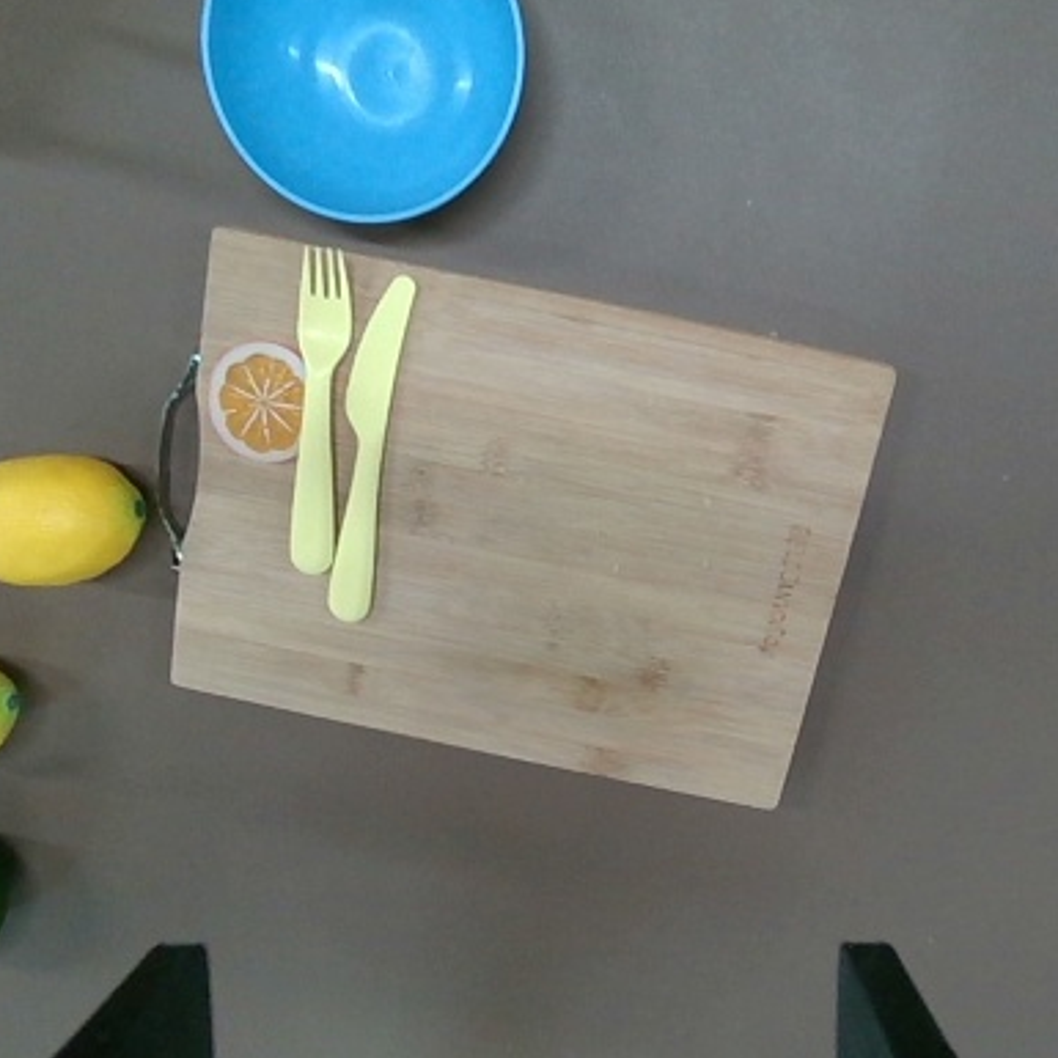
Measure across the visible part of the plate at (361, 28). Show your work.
Physical size ≈ 13.4 cm
Edges: (204, 57), (523, 57)
Size in pixels = 523 - 204 = 319 px
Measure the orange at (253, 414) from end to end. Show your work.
Physical size ≈ 5.6 cm
Edges: (249, 456), (262, 342)
Size in pixels = sqrt((262 - 249)^2 + (456 - 342)^2) = 115 px
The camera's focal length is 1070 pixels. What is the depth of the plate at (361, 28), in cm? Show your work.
Depth = focal length * physical size / size in pixels = 1070 * 13.4 / 319 = 44.9 cm
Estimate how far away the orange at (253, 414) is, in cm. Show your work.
Depth = focal length * physical size / size in pixels = 1070 * 5.6 / 115 = 52.1 cm
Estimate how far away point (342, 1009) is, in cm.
62.2
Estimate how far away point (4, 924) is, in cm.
61.5
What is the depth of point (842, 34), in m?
0.474
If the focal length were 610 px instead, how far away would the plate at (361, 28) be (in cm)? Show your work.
Depth = focal length * physical size / size in pixels = 610 * 13.4 / 319 = 25.6 cm
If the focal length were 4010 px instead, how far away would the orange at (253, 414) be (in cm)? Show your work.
Depth = focal length * physical size / size in pixels = 4010 * 5.6 / 115 = 195.3 cm
